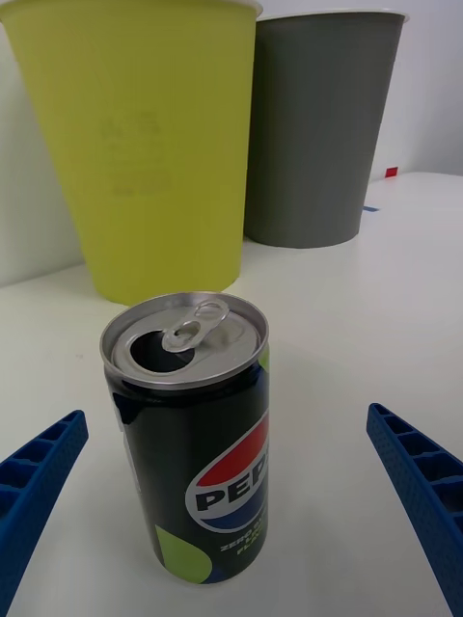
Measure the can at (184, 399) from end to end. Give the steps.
Real size ~ 11.3 cm
Edges: (184, 293), (184, 579)
Apparent size = 579 - 293 = 286 px
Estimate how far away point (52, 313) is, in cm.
35.8
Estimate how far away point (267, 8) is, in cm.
48.3
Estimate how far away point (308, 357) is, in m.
0.276
